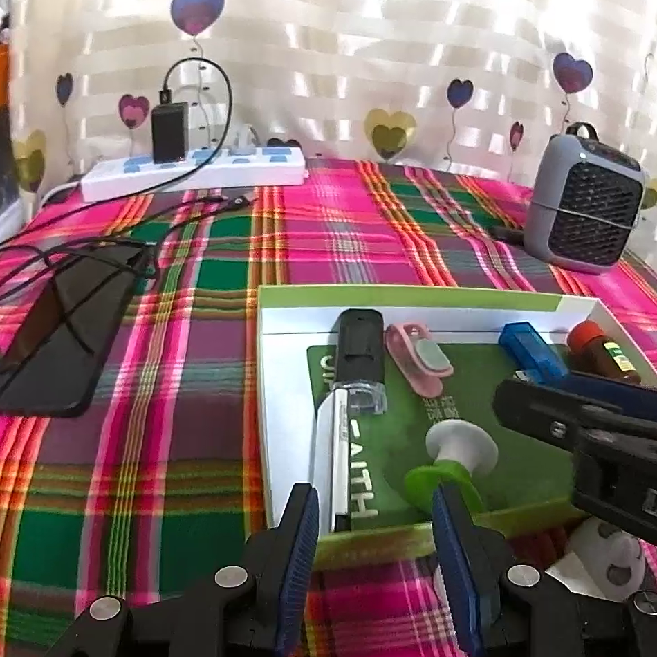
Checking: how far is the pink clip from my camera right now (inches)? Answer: Around 8.8 inches
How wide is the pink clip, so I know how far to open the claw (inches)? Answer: Around 1.0 inches
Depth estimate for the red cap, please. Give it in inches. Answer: Around 10.1 inches
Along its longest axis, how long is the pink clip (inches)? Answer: Around 1.7 inches
